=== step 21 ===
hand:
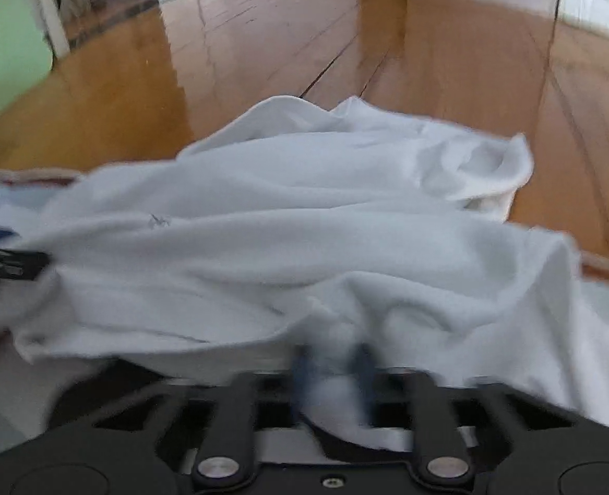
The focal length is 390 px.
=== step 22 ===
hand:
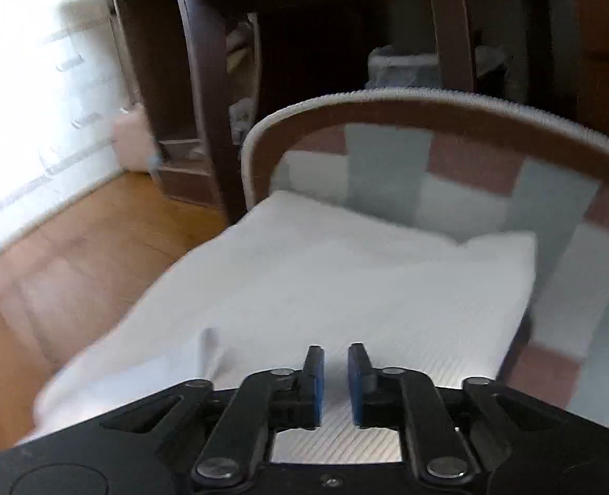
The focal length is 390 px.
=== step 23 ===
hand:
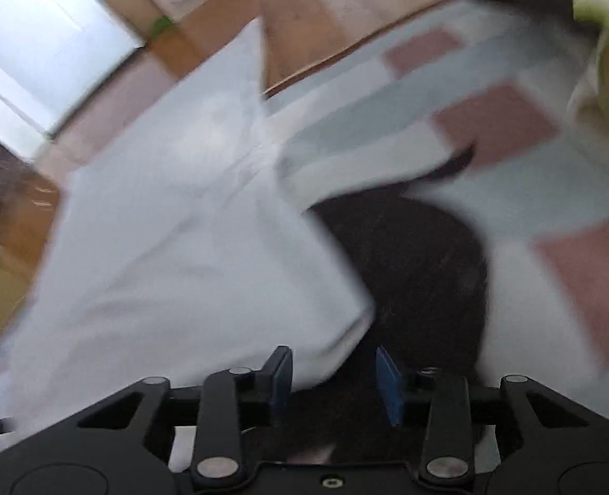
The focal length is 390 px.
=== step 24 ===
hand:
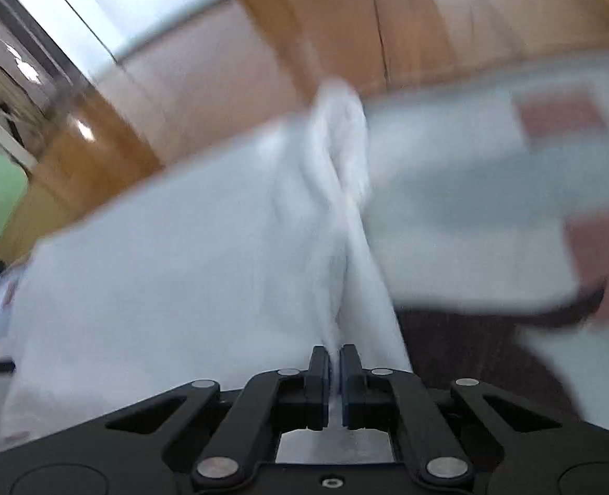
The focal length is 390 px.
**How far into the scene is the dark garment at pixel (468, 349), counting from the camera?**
Depth: 7.0 in.

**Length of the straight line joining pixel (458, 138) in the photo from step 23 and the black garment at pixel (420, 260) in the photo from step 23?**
Close to 3.6 in.

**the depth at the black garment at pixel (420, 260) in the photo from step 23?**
Looks like 7.5 in.

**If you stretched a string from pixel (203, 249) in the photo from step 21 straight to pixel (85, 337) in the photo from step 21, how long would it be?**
They're about 3.4 in apart.

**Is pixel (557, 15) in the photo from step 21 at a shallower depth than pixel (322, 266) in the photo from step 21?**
No.

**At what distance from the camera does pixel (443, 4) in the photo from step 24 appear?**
Approximately 16.8 in.

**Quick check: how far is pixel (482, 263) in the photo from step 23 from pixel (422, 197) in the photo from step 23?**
Roughly 2.3 in.

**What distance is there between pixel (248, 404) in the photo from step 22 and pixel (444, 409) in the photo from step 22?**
Straight line: 1.7 in.

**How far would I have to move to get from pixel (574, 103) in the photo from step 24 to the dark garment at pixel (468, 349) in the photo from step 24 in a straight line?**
8.4 in or so.

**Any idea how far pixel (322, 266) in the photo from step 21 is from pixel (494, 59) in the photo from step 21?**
22.5 in

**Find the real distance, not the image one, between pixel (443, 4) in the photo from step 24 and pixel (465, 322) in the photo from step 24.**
My estimate is 17.6 in.

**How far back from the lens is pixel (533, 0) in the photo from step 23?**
Around 6.6 in.

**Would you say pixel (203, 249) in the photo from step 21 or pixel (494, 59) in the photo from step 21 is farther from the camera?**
It would be pixel (494, 59) in the photo from step 21.

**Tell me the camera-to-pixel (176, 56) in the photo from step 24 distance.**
I'd estimate 34.1 in.

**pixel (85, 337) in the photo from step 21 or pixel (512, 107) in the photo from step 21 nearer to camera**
I'd say pixel (85, 337) in the photo from step 21.

